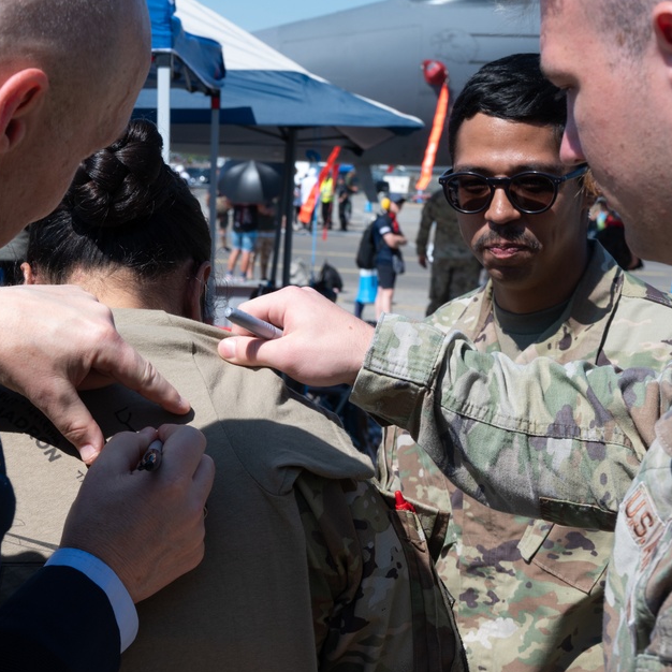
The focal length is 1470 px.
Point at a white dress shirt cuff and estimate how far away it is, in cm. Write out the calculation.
Location: (104, 584)
Endpoints: (69, 549), (136, 637)
Size in the image = sqrt((136 - 69)**2 + (637 - 549)**2) = 111 px
True size ~ 7.3 cm
Depth = focal length * true size / size in the image = 1470 * 7.3 / 111 = 96.7 cm
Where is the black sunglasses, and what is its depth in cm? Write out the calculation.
Location: (514, 187)
Endpoints: (443, 193), (586, 171)
Size in the image = sqrt((586 - 443)**2 + (193 - 171)**2) = 145 px
True size ~ 16.0 cm
Depth = focal length * true size / size in the image = 1470 * 16.0 / 145 = 162.2 cm
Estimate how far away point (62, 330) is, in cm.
106.8
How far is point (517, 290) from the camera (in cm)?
162.3
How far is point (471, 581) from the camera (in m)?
1.528
